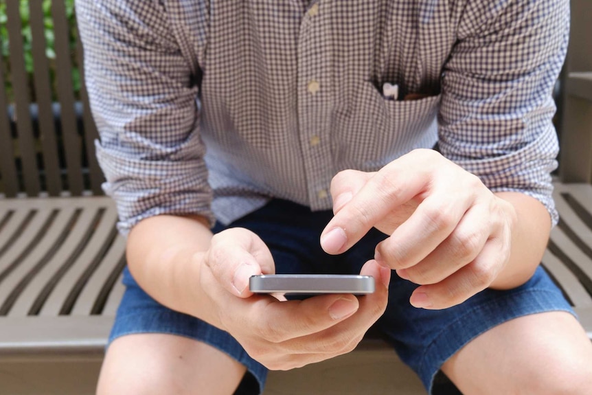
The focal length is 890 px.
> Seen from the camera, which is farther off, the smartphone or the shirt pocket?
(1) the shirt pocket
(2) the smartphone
1
